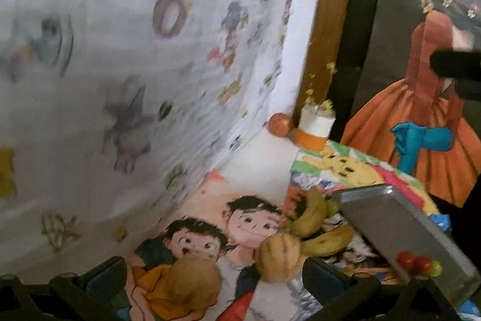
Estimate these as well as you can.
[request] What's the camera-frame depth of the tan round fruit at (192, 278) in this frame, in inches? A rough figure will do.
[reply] 9 in
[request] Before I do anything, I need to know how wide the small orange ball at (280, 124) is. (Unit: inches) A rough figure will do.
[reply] 2 in
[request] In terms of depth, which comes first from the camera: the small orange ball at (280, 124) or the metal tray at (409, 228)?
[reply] the metal tray
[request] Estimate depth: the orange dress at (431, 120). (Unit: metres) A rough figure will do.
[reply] 0.68 m
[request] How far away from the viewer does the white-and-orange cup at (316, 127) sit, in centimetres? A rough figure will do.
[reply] 59 cm
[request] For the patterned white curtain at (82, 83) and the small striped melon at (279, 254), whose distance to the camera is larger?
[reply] the small striped melon
